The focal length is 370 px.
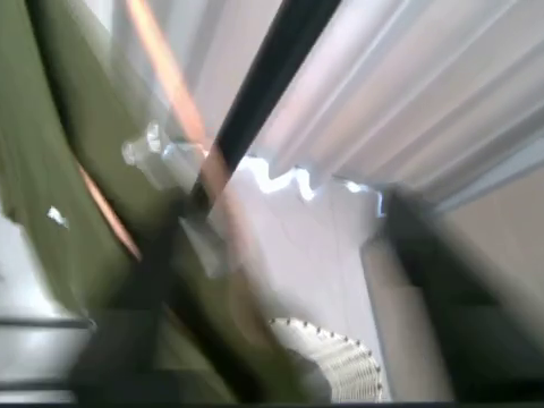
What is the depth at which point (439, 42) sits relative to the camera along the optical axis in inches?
36.19

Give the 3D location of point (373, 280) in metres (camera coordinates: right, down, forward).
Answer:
(0.386, 0.293, 1.417)

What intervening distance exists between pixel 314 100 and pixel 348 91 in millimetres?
101

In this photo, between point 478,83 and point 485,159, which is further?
point 485,159

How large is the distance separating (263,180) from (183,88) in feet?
1.797

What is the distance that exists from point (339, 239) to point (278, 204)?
295 millimetres

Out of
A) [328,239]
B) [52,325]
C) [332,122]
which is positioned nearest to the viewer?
[52,325]

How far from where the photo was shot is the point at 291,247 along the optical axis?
137.2 centimetres

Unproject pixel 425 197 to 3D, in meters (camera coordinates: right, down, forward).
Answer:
(0.653, -0.028, 1.583)

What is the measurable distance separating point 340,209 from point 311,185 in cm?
18.3

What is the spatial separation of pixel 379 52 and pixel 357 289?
0.868 m

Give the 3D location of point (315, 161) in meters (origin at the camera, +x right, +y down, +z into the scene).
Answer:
(0.161, -0.162, 1.385)

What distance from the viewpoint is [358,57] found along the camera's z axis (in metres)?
0.928

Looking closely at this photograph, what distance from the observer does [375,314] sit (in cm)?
136.5

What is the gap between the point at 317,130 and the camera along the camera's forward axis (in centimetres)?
119.9

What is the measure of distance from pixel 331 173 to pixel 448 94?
1.570ft

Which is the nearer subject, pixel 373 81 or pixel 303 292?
pixel 373 81

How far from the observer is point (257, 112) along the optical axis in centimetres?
16.5

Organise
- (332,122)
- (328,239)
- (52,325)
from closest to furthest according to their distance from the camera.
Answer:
(52,325) → (332,122) → (328,239)

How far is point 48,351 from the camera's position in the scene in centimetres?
87.5

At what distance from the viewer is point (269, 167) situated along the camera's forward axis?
56.20 inches

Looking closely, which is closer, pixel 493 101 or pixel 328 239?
pixel 493 101

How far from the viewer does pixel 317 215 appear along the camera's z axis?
151.0 centimetres
